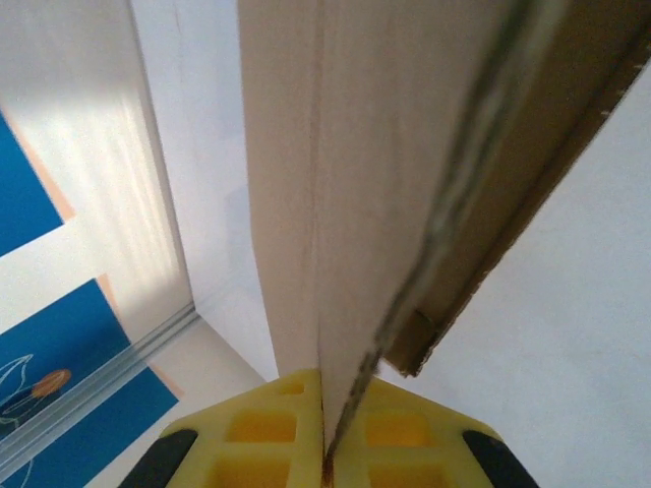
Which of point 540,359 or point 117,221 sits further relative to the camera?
point 117,221

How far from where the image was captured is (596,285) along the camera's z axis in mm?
208

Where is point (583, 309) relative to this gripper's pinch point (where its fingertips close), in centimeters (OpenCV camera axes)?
(14.4, 0.3, 12.7)

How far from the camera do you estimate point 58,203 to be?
1.524 feet

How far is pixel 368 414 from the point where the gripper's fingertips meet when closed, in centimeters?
2.5

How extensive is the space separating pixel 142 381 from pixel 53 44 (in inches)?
24.64

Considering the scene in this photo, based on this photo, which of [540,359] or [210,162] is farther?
[210,162]

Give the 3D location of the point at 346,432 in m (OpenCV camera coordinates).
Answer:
(0.004, 0.030, 0.063)

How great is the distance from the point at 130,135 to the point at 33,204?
132 millimetres

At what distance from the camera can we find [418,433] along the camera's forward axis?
0.070 metres

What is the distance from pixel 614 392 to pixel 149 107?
1.662 feet

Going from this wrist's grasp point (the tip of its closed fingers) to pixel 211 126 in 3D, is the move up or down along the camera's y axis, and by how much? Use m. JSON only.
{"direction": "up", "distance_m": 0.146}

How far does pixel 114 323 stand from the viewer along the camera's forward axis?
2.284ft

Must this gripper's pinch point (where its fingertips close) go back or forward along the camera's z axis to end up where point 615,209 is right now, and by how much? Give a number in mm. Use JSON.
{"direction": "forward", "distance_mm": 88}

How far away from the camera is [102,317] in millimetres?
659

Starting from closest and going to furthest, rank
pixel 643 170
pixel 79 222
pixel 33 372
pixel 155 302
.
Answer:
1. pixel 643 170
2. pixel 79 222
3. pixel 33 372
4. pixel 155 302

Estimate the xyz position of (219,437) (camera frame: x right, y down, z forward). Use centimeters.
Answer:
(-1.6, 3.0, 6.2)

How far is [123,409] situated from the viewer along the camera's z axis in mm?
743

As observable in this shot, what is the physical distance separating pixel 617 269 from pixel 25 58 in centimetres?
47.2

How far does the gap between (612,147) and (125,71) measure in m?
0.447

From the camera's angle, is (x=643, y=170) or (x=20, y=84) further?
(x=20, y=84)

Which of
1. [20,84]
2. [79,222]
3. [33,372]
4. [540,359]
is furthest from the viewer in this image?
[33,372]

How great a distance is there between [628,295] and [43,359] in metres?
0.732

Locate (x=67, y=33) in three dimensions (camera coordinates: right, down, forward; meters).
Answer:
(-0.234, -0.193, 0.362)

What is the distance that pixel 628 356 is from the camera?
219 millimetres

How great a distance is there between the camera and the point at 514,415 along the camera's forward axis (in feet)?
1.028

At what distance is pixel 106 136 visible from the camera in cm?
45.7
